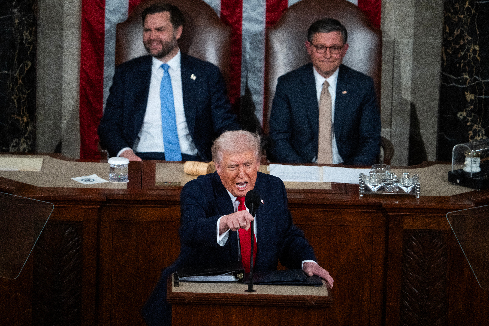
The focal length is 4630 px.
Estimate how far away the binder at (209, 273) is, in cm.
1916.0
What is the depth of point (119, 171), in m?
20.30
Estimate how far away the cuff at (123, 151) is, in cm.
2077.4
